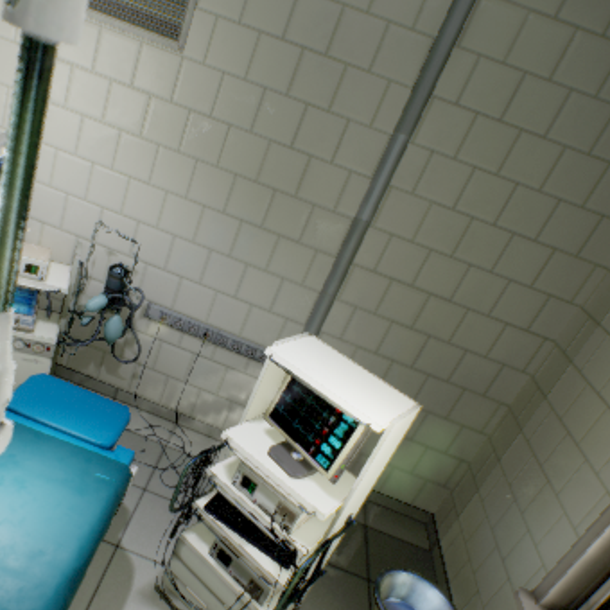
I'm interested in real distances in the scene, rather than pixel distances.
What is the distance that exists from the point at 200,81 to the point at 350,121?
0.89 m

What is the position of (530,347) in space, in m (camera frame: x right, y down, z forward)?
(1.35, 0.28, 3.83)

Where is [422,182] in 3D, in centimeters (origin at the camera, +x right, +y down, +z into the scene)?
(63, -68, 352)

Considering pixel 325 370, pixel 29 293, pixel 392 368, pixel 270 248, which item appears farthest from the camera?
pixel 392 368

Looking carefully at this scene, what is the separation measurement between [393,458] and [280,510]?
1970mm

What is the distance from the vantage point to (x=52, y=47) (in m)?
0.46

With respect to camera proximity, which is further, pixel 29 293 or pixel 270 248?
pixel 270 248

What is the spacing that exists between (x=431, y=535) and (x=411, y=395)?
1048mm

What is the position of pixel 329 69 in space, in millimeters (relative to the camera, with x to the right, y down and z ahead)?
(98, -1272, 3334)

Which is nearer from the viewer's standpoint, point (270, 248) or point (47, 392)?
point (47, 392)

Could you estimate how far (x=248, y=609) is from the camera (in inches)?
96.6

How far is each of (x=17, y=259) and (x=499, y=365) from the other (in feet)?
12.1

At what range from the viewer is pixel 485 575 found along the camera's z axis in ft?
11.0

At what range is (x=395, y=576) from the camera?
99.1 inches

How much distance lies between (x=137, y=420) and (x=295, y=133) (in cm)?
221

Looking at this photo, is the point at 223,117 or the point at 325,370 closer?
the point at 325,370

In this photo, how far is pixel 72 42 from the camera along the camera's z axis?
459mm

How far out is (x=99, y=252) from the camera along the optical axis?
373 centimetres

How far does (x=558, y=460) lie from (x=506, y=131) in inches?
69.9

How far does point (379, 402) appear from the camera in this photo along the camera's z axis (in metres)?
2.30

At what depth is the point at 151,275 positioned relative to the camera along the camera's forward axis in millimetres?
3770

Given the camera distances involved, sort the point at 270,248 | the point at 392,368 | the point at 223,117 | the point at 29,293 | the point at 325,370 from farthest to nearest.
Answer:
the point at 392,368 → the point at 270,248 → the point at 223,117 → the point at 29,293 → the point at 325,370

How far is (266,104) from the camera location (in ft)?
11.2
